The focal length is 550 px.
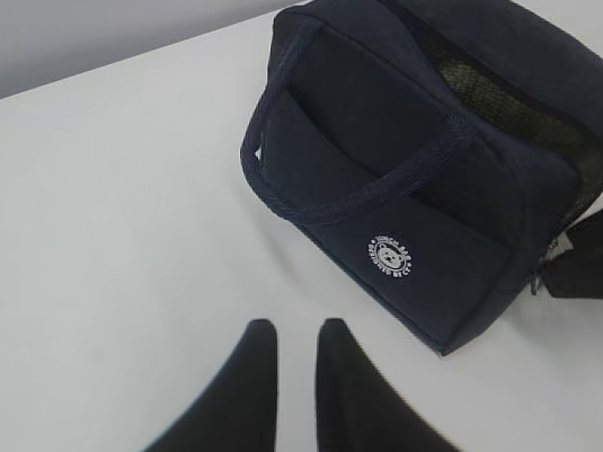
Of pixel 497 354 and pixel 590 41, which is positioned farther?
pixel 590 41

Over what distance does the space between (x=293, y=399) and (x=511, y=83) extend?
24.6 cm

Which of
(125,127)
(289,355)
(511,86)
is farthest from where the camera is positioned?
(125,127)

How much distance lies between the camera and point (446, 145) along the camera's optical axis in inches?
11.22

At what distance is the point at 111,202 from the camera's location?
48.0 centimetres

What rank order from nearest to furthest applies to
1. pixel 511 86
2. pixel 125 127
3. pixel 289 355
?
pixel 511 86 < pixel 289 355 < pixel 125 127

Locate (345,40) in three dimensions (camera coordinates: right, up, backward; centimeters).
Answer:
(2.5, 10.5, -31.1)

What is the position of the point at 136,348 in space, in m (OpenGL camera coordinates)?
(-0.120, -0.090, -0.406)

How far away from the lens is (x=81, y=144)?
0.52m

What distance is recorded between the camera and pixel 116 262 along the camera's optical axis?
0.45m

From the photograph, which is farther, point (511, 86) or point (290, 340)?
point (290, 340)

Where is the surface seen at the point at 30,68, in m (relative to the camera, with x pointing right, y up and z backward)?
(-0.278, 0.162, -0.563)

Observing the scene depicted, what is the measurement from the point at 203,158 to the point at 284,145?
0.14 m

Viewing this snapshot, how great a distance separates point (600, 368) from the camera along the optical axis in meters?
0.41

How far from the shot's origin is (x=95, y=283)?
0.43 m

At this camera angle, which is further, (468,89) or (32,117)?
(32,117)

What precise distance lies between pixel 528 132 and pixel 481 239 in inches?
2.54

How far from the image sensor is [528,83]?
30.8 centimetres

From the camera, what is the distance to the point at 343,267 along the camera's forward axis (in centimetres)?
43.8

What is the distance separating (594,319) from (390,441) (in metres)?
0.41

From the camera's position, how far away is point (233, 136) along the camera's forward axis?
0.53m

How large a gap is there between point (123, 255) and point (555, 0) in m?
0.58

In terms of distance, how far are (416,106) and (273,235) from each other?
0.20 meters
